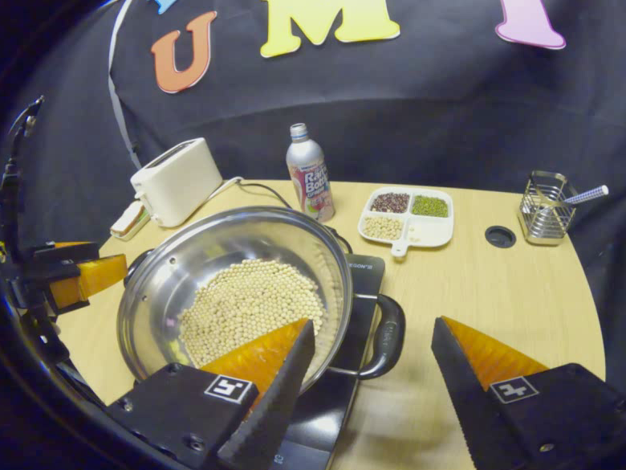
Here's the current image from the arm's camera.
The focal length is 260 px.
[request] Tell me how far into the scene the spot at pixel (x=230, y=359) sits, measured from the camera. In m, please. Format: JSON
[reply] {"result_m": 0.11}
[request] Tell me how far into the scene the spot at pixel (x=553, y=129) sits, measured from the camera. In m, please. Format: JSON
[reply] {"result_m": 0.33}
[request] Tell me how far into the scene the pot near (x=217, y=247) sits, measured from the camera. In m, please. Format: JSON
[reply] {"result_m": 0.33}
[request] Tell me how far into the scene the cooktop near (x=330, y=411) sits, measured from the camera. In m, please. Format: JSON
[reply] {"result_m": 0.19}
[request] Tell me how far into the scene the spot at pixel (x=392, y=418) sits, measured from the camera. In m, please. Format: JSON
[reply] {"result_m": 0.19}
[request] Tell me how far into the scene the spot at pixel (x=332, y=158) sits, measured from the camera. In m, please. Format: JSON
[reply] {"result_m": 0.67}
